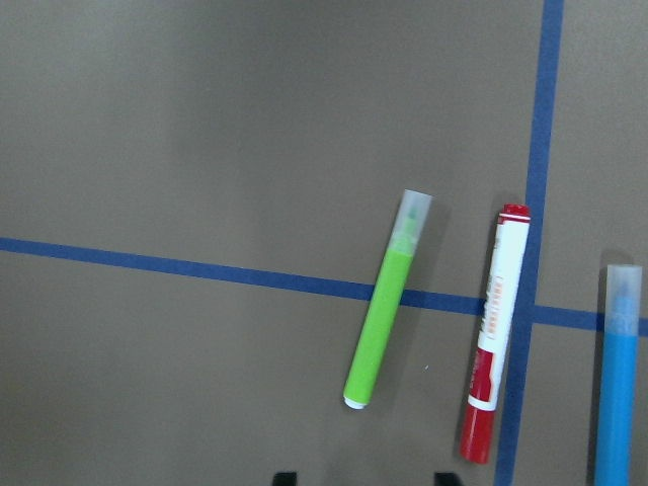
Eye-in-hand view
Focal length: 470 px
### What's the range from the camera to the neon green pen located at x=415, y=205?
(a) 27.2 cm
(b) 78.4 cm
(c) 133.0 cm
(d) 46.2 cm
a

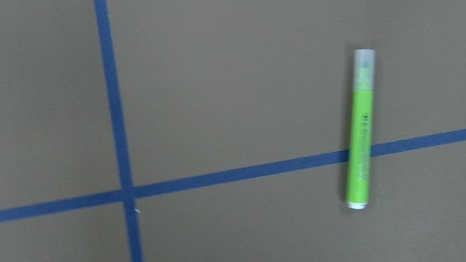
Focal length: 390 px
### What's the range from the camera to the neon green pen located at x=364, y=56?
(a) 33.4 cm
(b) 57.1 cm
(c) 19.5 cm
a

